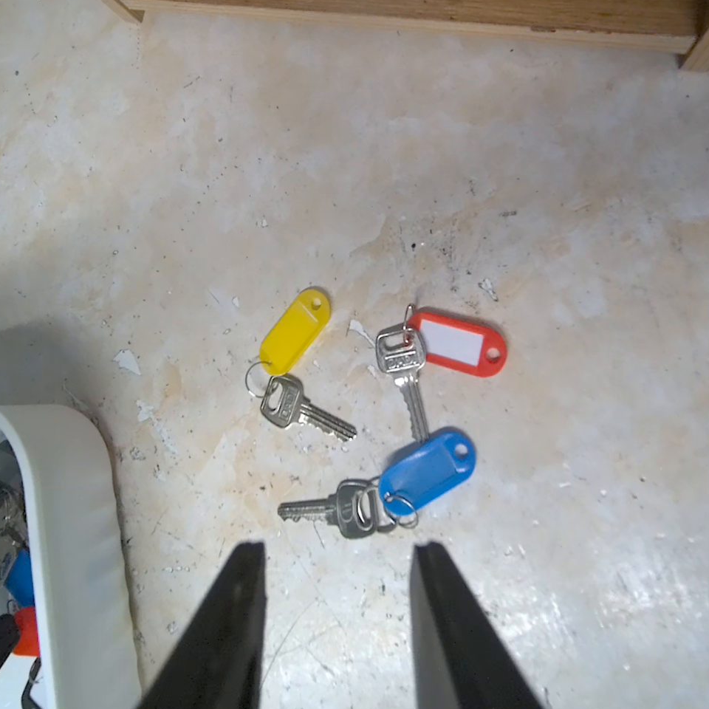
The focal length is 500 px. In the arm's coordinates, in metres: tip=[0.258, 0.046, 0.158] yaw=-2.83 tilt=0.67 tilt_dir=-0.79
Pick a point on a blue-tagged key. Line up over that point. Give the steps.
Blue-tagged key: pixel (437, 467)
Where the gripper would land: (425, 448)
Gap right in the image ~ 0.006 m
Gap up in the image ~ -0.007 m
Image right, in the arm's axes = (cos(yaw), sin(yaw)) = (cos(-2.83), sin(-2.83)) = (-0.952, -0.307)
Image up, in the arm's axes = (-sin(yaw), cos(yaw)) = (0.307, -0.952)
Move = gap right * image right + gap up * image up = 0.006 * (-0.952, -0.307) + (-0.007) * (0.307, -0.952) = (-0.008, 0.005) m
Target = tip + move = (0.258, 0.046) + (-0.008, 0.005) = (0.250, 0.051) m
Distance to move = sqrt((-0.008)**2 + 0.005**2) = 0.009 m
Lined up before moving (within 0.02 m)? 0.009 < 0.02, so yes
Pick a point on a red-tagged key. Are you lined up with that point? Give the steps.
Red-tagged key: pixel (467, 346)
Where the gripper would land: (425, 448)
Gap right in the image ~ 0.021 m
Gap up in the image ~ 0.045 m
Image right, in the arm's axes = (cos(yaw), sin(yaw)) = (cos(-2.83), sin(-2.83)) = (-0.952, -0.307)
Image up, in the arm's axes = (-sin(yaw), cos(yaw)) = (0.307, -0.952)
Move = gap right * image right + gap up * image up = 0.021 * (-0.952, -0.307) + 0.045 * (0.307, -0.952) = (-0.006, -0.049) m
Target = tip + move = (0.258, 0.046) + (-0.006, -0.049) = (0.252, -0.003) m
Distance to move = sqrt((-0.006)**2 + (-0.049)**2) = 0.049 m
Lined up (within 0.02 m)? 0.049 >= 0.02, so no
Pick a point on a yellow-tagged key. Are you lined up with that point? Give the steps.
Yellow-tagged key: pixel (304, 319)
Where the gripper would land: (425, 448)
Gap right in the image ~ -0.060 m
Gap up in the image ~ 0.057 m
Image right, in the arm's axes = (cos(yaw), sin(yaw)) = (cos(-2.83), sin(-2.83)) = (-0.952, -0.307)
Image up, in the arm's axes = (-sin(yaw), cos(yaw)) = (0.307, -0.952)
Move = gap right * image right + gap up * image up = -0.060 * (-0.952, -0.307) + 0.057 * (0.307, -0.952) = (0.075, -0.036) m
Target = tip + move = (0.258, 0.046) + (0.075, -0.036) = (0.333, 0.010) m
Distance to move = sqrt(0.075**2 + (-0.036)**2) = 0.083 m
Lined up (within 0.02 m)? 0.083 >= 0.02, so no
